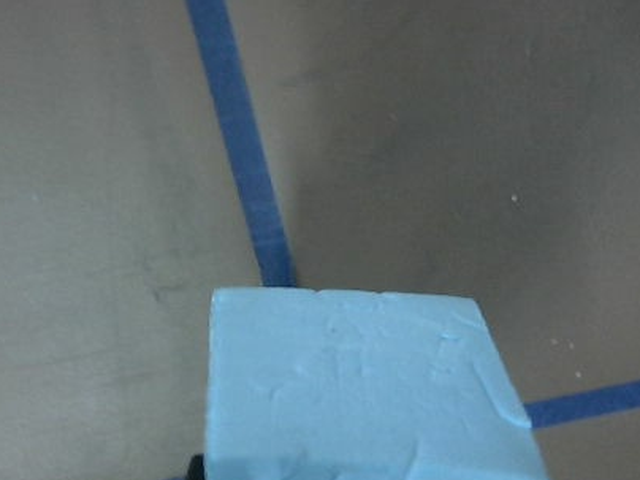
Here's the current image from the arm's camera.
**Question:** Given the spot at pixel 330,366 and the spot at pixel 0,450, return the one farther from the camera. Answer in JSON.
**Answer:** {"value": "spot at pixel 0,450"}

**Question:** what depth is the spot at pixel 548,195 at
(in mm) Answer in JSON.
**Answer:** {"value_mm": 213}

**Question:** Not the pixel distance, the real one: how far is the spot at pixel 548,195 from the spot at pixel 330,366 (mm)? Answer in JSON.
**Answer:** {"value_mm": 103}

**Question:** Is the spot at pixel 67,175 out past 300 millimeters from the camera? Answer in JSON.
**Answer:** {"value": false}

